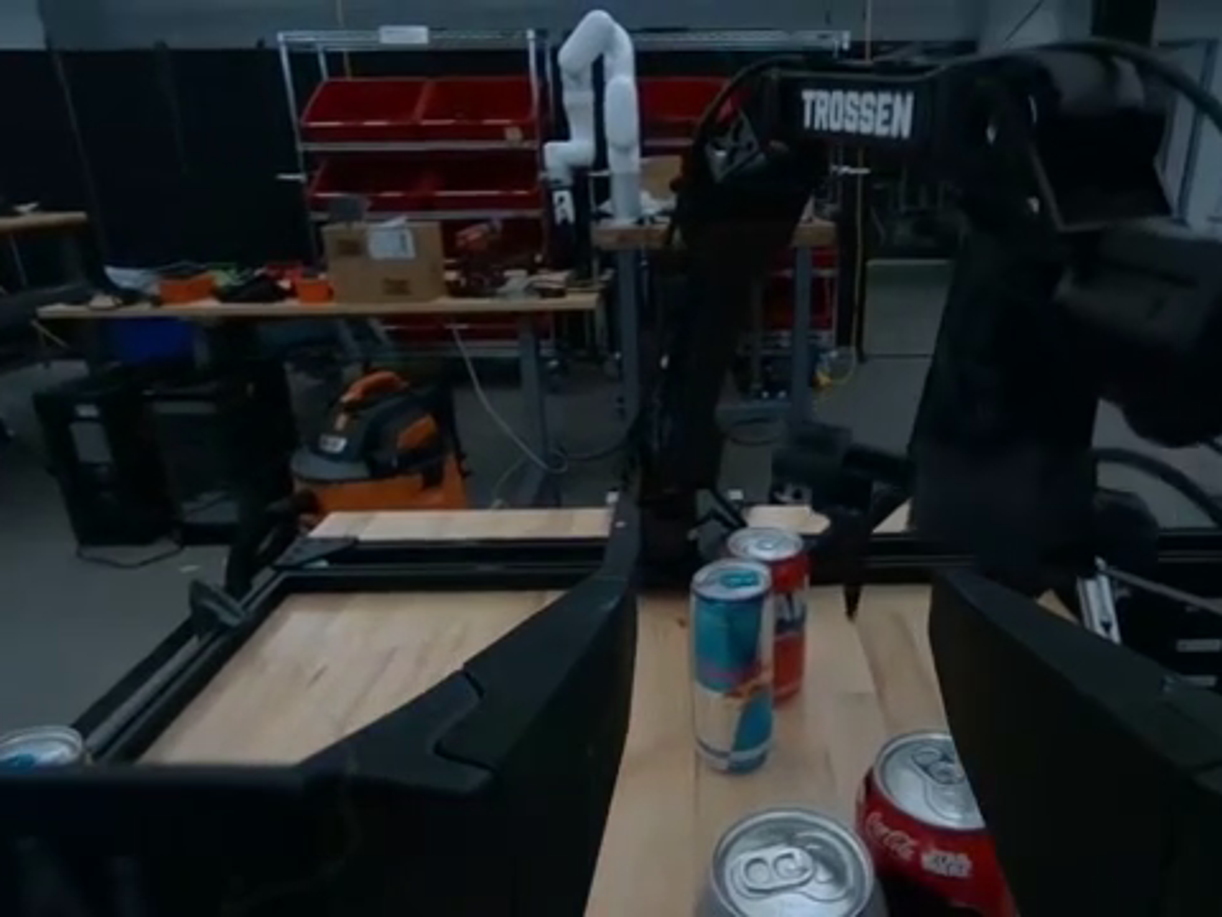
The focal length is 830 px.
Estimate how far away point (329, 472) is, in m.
2.110
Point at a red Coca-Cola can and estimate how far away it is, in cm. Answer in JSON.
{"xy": [922, 829], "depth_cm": 31.1}
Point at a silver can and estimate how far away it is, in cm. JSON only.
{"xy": [793, 869], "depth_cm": 27.8}
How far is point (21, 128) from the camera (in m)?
3.453
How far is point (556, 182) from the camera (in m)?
2.596
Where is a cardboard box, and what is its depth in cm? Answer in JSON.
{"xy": [385, 255], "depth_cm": 258.3}
